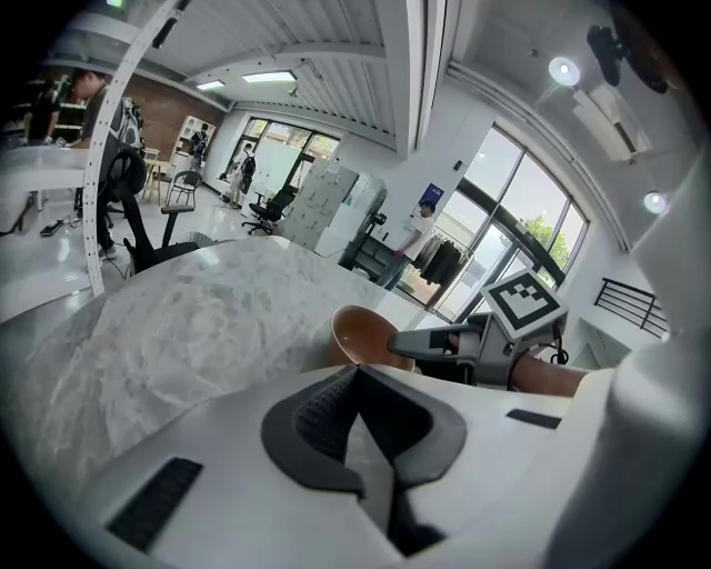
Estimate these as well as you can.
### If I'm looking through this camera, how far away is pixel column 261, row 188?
10.6 ft.

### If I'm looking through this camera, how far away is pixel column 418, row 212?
9.3 ft.

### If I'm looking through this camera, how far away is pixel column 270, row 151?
11.3 ft.

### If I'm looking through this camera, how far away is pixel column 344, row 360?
0.5 ft.

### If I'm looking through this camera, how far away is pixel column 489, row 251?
9.6 ft.

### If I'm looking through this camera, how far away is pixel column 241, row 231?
8.9 ft.

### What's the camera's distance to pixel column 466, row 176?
8.7 ft.

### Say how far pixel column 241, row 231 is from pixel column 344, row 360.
11.3 ft.

